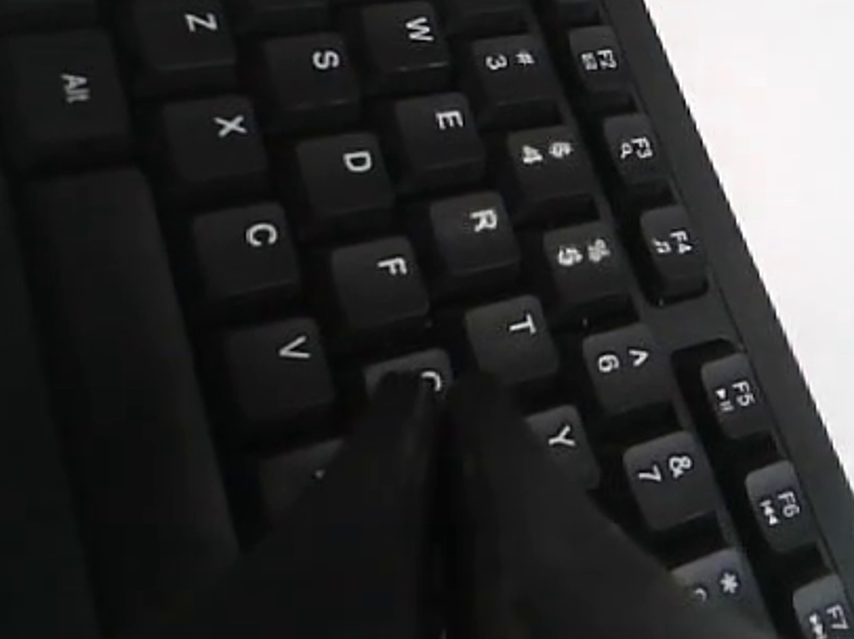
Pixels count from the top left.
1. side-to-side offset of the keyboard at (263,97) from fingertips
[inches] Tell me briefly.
It comes to 1.1 inches to the left.
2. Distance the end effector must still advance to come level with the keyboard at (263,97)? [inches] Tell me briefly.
Estimated 2.5 inches.
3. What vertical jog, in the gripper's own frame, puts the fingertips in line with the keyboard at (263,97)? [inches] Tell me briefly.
Moving 1.3 inches up aligns it.
